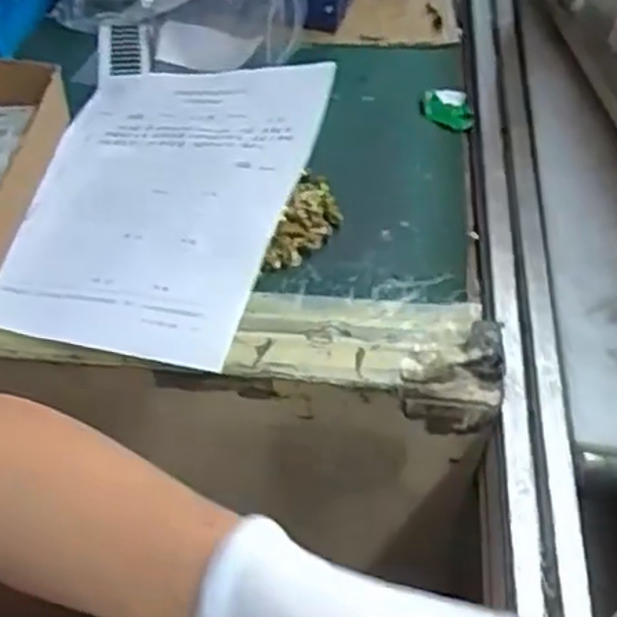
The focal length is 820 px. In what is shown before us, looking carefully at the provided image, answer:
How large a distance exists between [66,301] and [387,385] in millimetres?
214

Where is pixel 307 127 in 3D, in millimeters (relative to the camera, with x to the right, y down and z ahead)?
(-1, -136, 630)

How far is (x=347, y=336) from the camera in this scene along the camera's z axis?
20.57 inches

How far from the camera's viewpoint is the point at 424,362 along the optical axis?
0.507 m

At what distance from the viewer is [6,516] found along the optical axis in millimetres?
343

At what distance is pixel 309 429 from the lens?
0.540 m

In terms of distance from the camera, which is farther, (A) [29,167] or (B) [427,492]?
(A) [29,167]

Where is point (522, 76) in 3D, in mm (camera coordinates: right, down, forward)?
(206, -222, 810)

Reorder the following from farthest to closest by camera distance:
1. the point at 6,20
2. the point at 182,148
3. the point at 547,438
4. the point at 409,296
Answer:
1. the point at 6,20
2. the point at 182,148
3. the point at 409,296
4. the point at 547,438

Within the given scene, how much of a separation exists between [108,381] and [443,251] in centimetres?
24.7

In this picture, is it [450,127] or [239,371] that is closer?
[239,371]

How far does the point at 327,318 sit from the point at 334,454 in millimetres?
97

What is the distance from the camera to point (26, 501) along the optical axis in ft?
1.117

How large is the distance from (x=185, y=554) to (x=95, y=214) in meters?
0.339

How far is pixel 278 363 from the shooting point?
0.506 metres

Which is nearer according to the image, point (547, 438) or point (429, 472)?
point (547, 438)

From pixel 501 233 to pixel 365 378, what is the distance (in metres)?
0.188

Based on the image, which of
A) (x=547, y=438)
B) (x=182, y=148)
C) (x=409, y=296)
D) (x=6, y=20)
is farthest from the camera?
(x=6, y=20)

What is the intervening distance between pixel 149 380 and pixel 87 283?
79 mm

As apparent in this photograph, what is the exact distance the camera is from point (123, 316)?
516mm

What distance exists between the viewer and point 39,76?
651 millimetres

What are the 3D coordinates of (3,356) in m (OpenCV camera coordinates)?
(-0.194, 0.031, 0.515)

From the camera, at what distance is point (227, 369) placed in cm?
50.3
